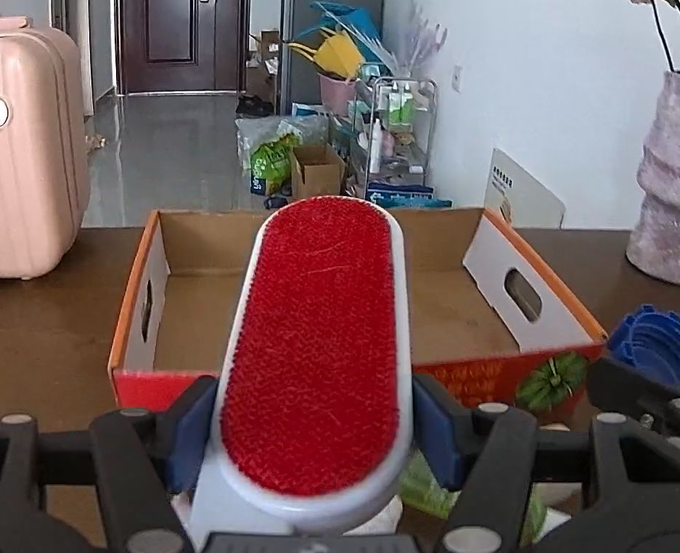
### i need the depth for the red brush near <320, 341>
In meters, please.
0.148 m

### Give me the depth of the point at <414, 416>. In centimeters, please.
13.2 cm

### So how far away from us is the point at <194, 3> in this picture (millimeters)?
4004 mm

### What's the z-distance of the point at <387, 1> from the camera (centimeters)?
263.1 cm

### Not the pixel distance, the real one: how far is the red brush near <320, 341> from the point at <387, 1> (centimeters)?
290.0 cm

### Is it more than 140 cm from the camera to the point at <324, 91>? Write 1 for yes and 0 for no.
1

